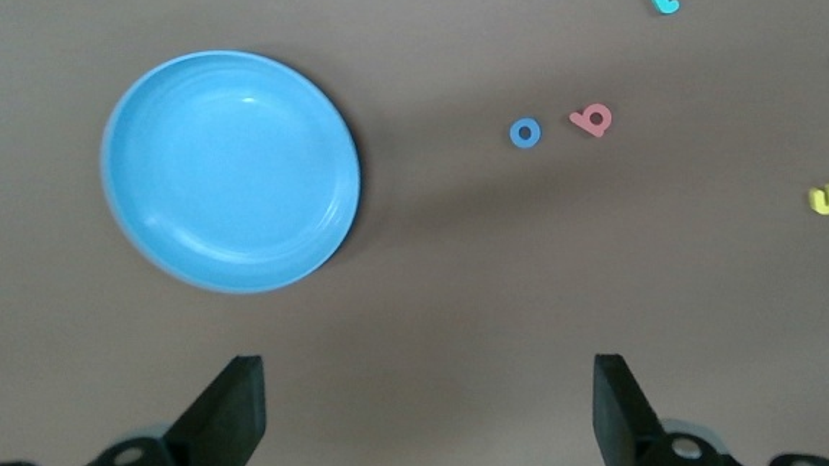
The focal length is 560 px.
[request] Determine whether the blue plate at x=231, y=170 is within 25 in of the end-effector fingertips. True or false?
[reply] True.
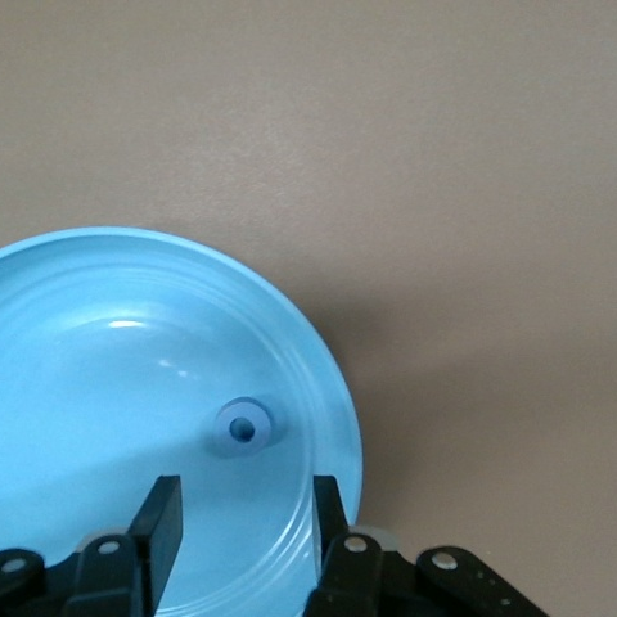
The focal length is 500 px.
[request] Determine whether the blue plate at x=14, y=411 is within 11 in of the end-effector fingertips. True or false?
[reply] True.
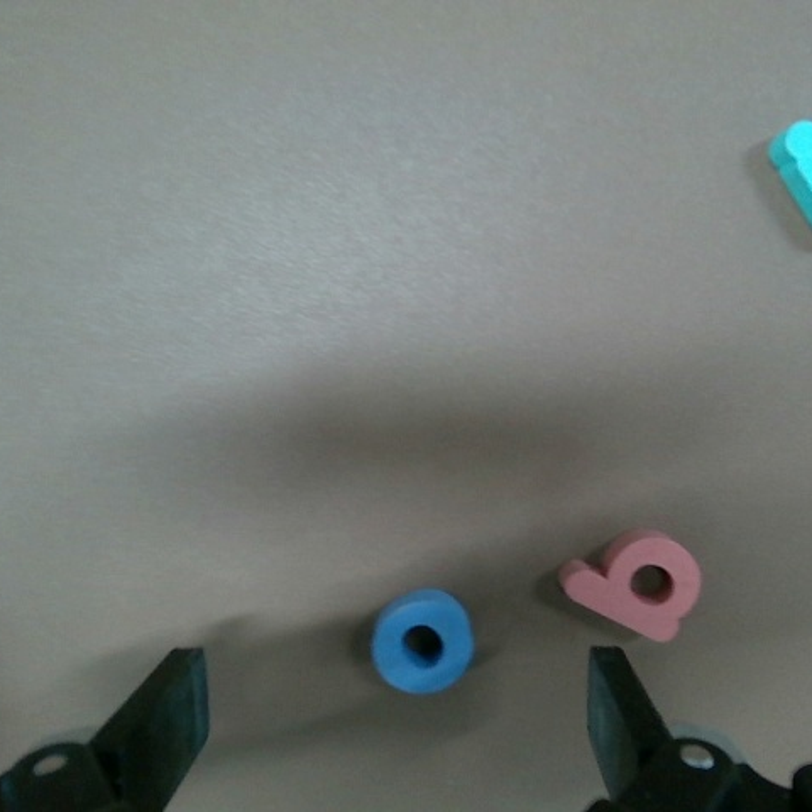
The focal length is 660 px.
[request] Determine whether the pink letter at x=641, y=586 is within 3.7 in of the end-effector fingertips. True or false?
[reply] True.
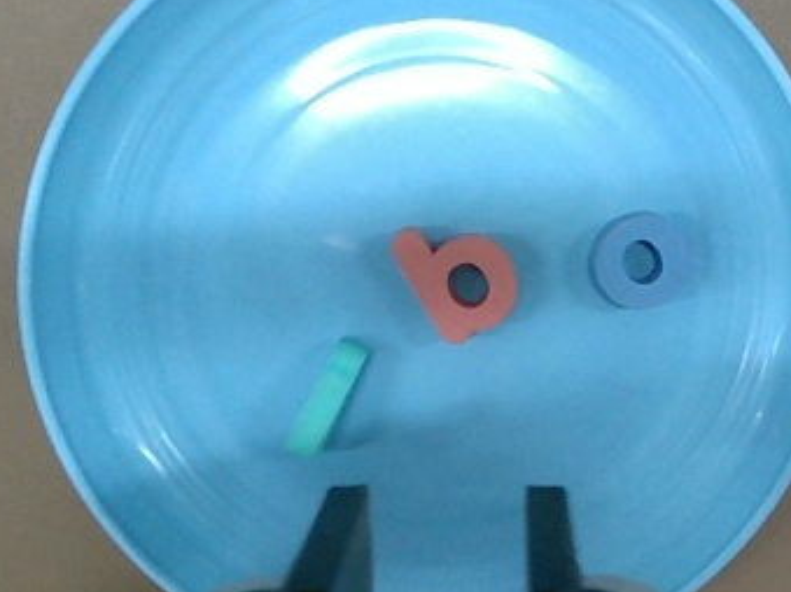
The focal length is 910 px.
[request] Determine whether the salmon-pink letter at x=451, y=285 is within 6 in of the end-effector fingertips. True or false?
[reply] True.
